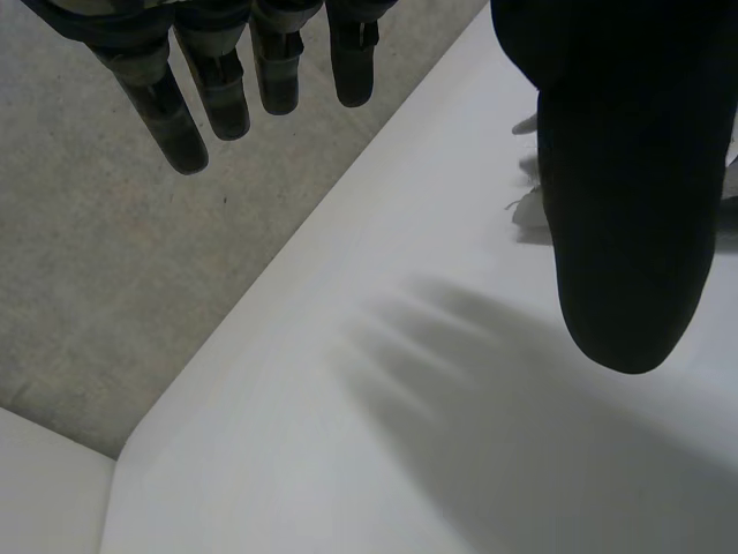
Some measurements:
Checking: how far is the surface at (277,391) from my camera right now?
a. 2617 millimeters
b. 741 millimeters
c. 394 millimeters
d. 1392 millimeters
c.
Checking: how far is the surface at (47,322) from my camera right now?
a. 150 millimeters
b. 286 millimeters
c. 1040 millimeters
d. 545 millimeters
d.
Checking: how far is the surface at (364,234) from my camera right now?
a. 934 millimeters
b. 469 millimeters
b.
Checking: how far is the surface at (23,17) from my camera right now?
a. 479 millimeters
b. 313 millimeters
a.
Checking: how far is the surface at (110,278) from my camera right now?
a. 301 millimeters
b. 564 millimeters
b.
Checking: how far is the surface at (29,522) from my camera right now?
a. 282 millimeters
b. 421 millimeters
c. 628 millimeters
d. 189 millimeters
b.
